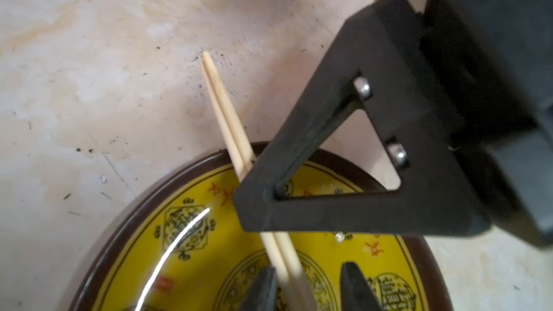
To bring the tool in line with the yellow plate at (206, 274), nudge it left.
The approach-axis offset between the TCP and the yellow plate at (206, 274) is 0.5 inches.
